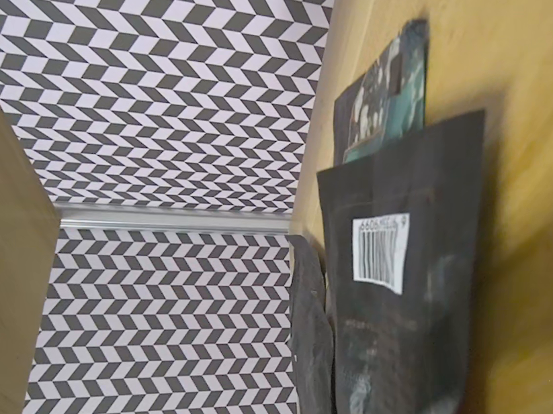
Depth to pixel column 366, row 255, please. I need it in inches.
5 inches.
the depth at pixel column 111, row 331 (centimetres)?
75 centimetres.
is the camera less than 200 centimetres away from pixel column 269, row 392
Yes.
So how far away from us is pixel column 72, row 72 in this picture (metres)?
0.58 metres.
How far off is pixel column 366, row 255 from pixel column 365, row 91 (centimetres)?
6 centimetres.
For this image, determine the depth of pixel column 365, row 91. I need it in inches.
6 inches.
